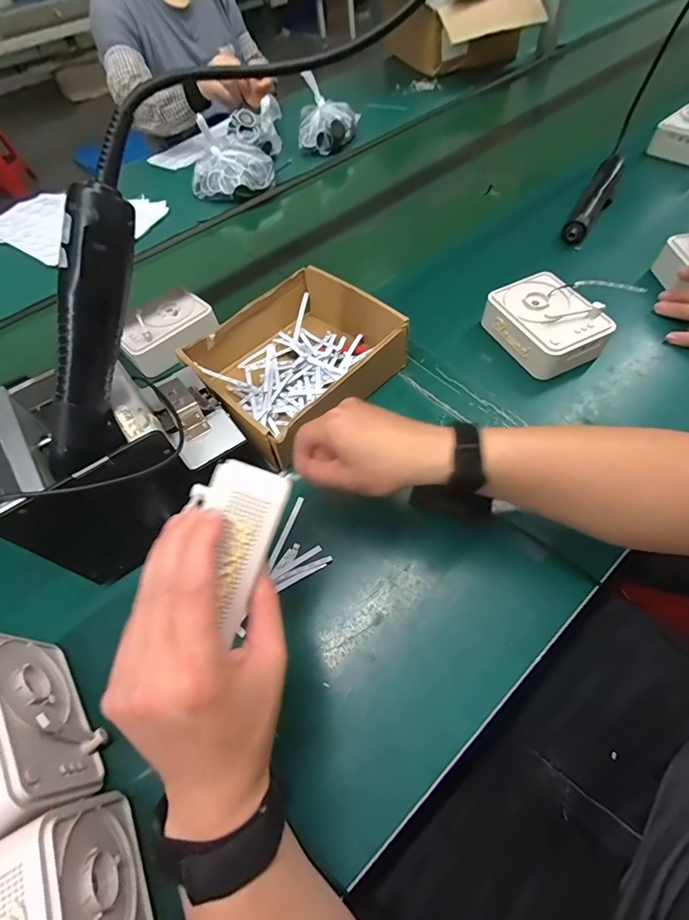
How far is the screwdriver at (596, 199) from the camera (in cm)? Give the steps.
Edges: (623, 157), (566, 243)
True span across the view ~ 16.1 cm
Span in pixels = sqrt((623 - 566)**2 + (243 - 157)**2) = 103 px
Focal length ~ 400 px
Depth = focal length * true span / span in pixels = 400 * 16.1 / 103 = 62.5 cm
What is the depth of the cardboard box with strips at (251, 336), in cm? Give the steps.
Edges: (246, 437), (396, 309)
True span across the view ~ 23.2 cm
Span in pixels = sqrt((396 - 246)**2 + (437 - 309)**2) = 197 px
Depth = focal length * true span / span in pixels = 400 * 23.2 / 197 = 47.1 cm
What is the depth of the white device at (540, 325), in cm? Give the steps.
Edges: (512, 283), (590, 361)
True span across the view ~ 13.7 cm
Span in pixels = sqrt((590 - 512)**2 + (361 - 283)**2) = 110 px
Depth = focal length * true span / span in pixels = 400 * 13.7 / 110 = 49.8 cm
